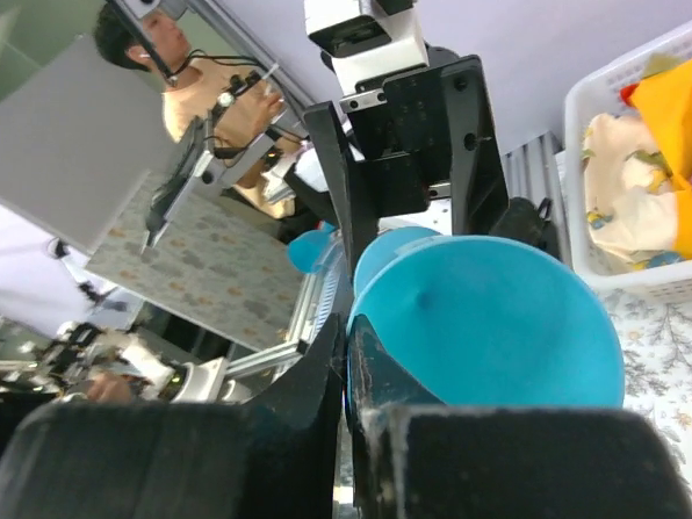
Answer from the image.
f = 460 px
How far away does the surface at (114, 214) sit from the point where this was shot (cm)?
207.4 cm
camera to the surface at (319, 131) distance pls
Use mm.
290 mm
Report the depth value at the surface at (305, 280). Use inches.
42.0 in
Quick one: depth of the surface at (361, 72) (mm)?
291 mm
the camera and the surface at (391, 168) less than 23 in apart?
Yep
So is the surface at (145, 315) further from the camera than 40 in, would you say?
Yep
